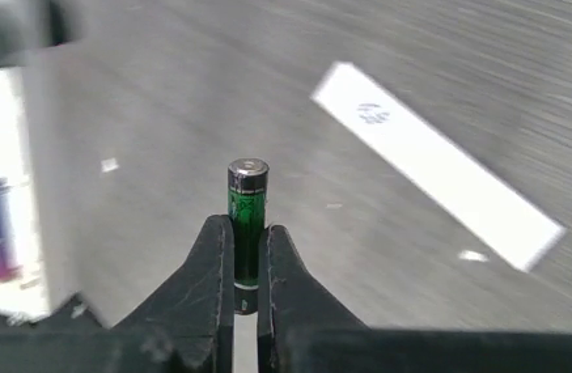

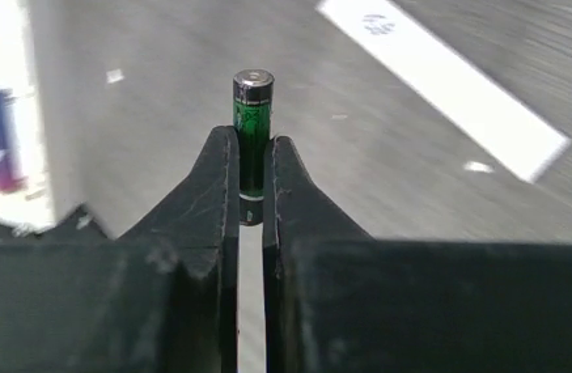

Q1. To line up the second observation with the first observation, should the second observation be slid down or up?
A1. down

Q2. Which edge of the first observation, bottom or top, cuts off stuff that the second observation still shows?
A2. bottom

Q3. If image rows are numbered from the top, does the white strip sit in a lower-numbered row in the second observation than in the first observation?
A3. yes

